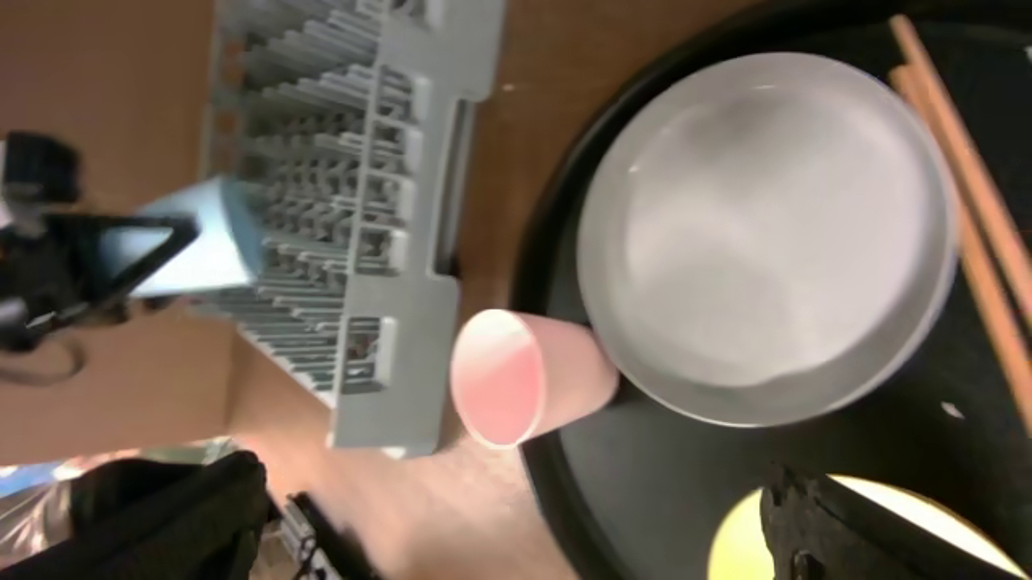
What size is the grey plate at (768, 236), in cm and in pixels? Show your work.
True span ≈ 18.1 cm
Opposite edges: (687, 80), (847, 401)
Apparent span = √((847 − 687)² + (401 − 80)²) = 359 px
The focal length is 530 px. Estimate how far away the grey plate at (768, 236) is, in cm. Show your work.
Depth = focal length × true span / apparent span = 530 × 18.1 / 359 = 26.7 cm
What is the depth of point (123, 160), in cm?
76.2
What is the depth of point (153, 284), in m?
0.377
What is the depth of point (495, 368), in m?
0.330
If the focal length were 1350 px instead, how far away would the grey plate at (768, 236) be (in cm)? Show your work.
Depth = focal length × true span / apparent span = 1350 × 18.1 / 359 = 68.1 cm
